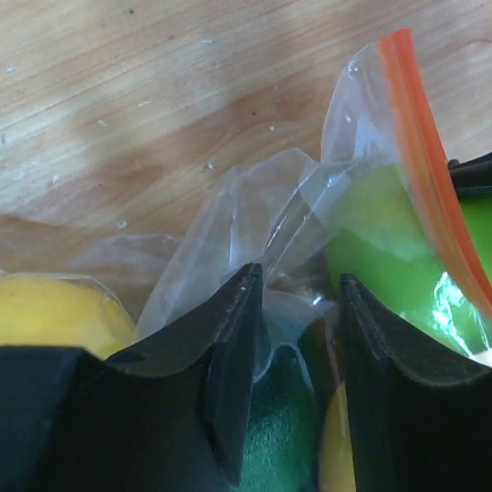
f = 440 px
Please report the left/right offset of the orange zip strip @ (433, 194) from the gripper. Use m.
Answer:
Right: 0.041 meters.
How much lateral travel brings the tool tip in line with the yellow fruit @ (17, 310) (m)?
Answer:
Left: 0.075 meters.
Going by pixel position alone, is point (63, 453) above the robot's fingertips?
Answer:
No.
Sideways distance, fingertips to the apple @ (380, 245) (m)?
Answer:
Right: 0.026 meters.
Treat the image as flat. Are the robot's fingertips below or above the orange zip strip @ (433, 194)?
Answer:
Below.
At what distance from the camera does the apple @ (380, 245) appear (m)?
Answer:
0.143 meters.
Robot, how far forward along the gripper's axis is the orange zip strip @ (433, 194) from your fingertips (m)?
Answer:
0.013 meters.
